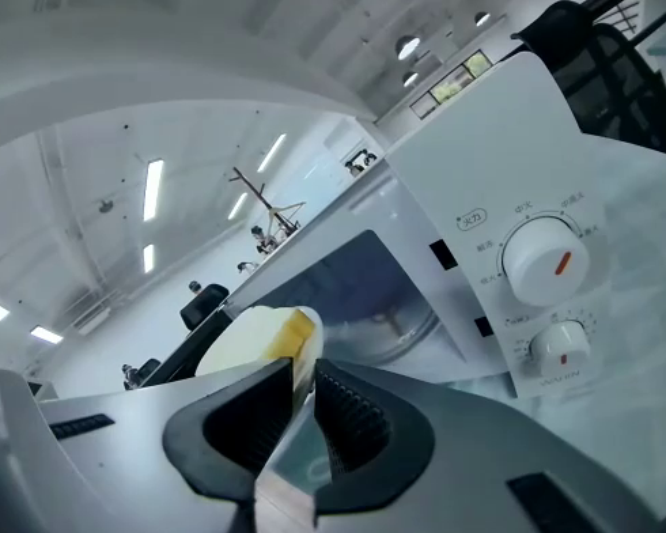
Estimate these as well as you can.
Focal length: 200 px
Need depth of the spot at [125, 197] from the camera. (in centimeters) 219.7
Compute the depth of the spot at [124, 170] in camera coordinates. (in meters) 1.882
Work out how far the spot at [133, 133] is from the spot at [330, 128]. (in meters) 3.922
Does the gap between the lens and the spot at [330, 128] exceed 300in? No.
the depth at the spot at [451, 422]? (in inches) 2.0
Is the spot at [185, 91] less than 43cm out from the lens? No.
